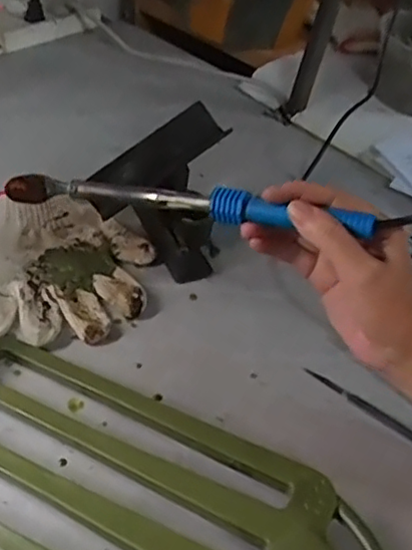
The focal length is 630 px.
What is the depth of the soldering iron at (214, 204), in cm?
45.8
